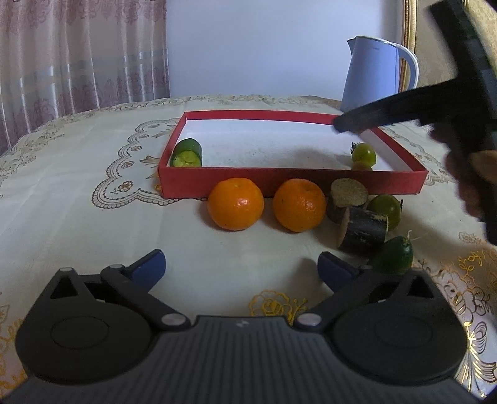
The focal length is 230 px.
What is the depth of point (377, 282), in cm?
7.6
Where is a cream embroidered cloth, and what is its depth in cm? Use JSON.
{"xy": [81, 202], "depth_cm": 20.4}
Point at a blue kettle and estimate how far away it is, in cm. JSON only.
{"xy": [373, 73], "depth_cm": 45.2}
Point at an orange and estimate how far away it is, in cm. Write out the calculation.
Pixel: (235, 202)
Edge pixels: (207, 204), (263, 204)
Apparent span = 263 - 207 = 56 px
True span ≈ 4.4 cm
Distance = focal length × true span / apparent span = 230 × 4.4 / 56 = 18.1 cm
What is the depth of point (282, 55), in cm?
100.1
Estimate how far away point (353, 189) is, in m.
0.19
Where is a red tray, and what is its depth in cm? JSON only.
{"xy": [178, 183], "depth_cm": 20.5}
